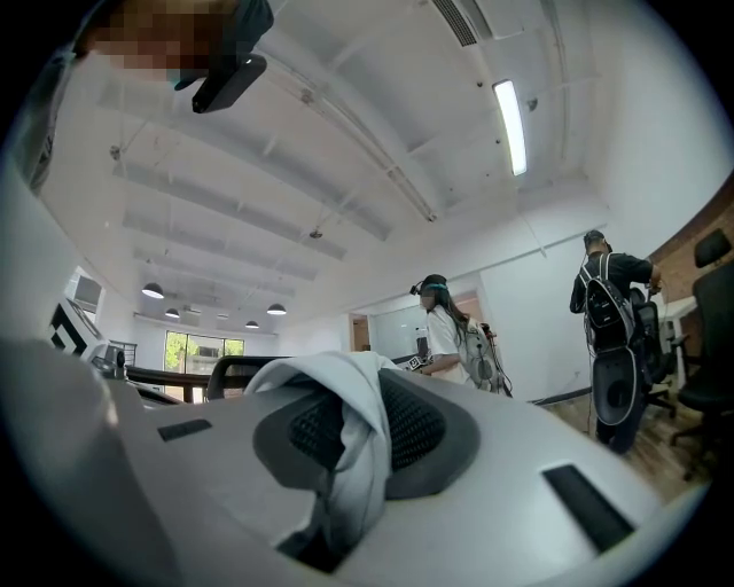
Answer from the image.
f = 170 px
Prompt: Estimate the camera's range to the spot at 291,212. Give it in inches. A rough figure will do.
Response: 120in

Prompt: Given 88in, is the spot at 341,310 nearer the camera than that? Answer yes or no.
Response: no

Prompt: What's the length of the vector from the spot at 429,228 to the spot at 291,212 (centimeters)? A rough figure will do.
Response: 270cm

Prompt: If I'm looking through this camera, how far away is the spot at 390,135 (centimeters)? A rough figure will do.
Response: 171cm

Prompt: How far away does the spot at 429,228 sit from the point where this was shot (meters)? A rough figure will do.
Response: 3.20m

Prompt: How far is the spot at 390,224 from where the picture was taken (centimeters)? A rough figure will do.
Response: 353cm

